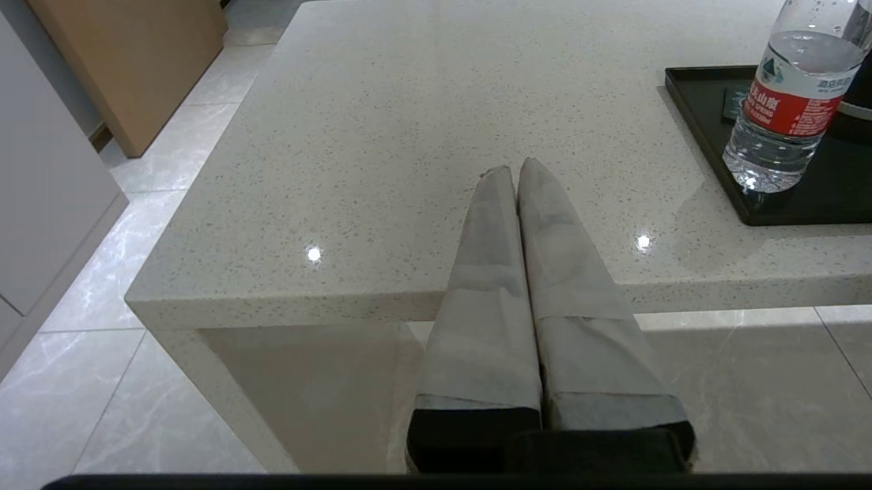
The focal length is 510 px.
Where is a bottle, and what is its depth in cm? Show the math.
Location: (802, 72)
Endpoints: (772, 29), (855, 73)
Apparent size = √((855 - 772)² + (73 - 29)²) = 94 px
Physical size ≈ 6.4 cm
Distance = focal length · physical size / apparent size = 510 · 6.4 / 94 = 34.7 cm
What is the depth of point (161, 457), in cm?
116.2
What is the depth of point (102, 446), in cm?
119.1
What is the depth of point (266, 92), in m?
0.60
